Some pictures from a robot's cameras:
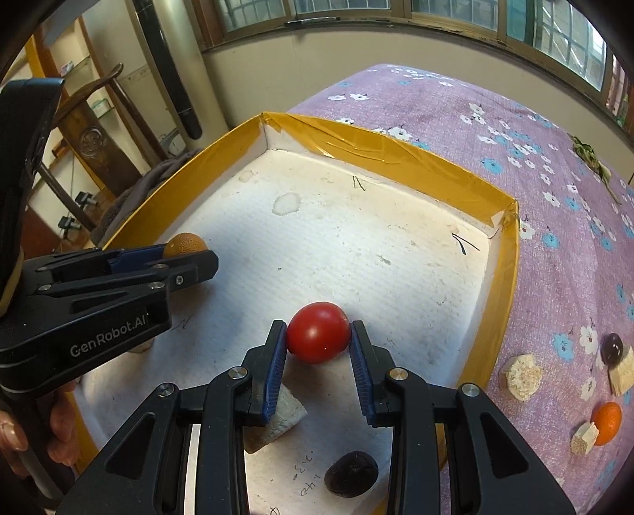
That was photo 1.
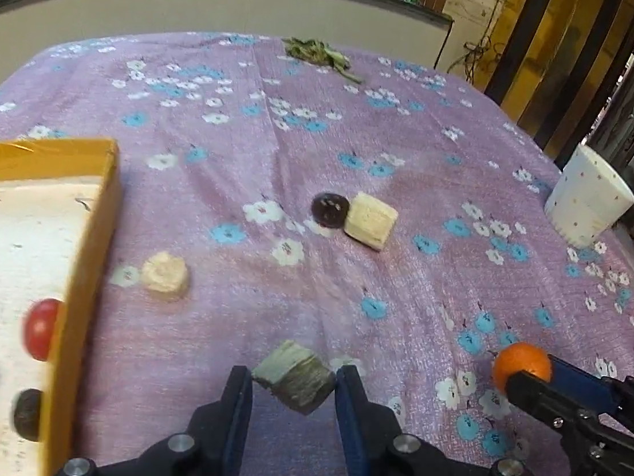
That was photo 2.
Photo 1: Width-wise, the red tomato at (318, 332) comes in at 3.1 centimetres.
